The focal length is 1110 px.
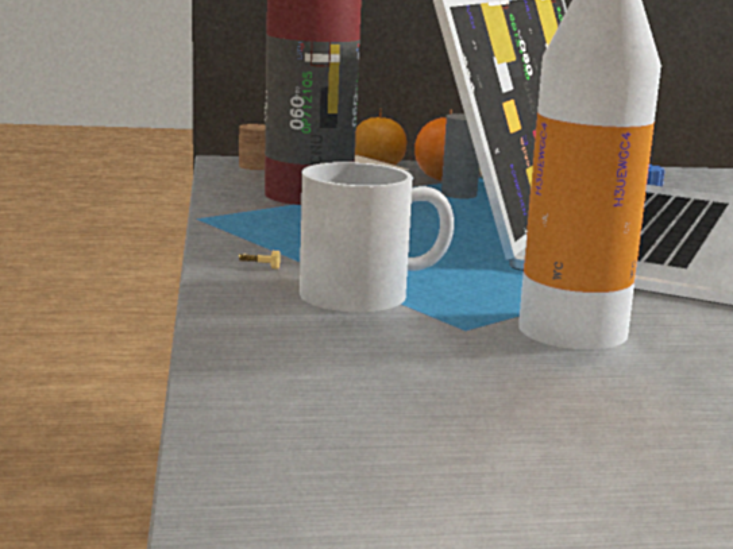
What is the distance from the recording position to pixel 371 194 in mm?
760

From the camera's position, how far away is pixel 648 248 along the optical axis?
930 mm

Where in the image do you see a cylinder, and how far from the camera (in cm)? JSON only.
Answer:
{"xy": [251, 146], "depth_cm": 120.6}

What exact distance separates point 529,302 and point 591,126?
0.130 m

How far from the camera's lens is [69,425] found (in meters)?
2.292

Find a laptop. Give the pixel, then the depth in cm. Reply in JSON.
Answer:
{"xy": [675, 223], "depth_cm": 101.9}

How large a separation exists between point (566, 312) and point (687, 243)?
275 mm

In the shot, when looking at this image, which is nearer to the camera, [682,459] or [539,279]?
[682,459]

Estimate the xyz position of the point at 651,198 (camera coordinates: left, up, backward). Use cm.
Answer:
(-29.0, 7.7, -111.6)

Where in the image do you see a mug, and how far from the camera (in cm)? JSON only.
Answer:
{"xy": [362, 235], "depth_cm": 76.8}

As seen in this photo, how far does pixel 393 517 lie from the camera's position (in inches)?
20.24

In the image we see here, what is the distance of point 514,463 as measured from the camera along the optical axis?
57.0cm

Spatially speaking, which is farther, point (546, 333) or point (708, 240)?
point (708, 240)

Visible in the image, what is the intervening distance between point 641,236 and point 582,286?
271 millimetres

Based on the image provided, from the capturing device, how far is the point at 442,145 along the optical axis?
1.163 metres

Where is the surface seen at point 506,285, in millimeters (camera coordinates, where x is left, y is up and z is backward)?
(-109, -8, -859)

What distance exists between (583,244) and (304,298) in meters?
0.210

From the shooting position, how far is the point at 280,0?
1.025m

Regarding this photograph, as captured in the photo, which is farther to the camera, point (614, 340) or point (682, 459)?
point (614, 340)

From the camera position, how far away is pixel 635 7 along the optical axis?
2.247 ft
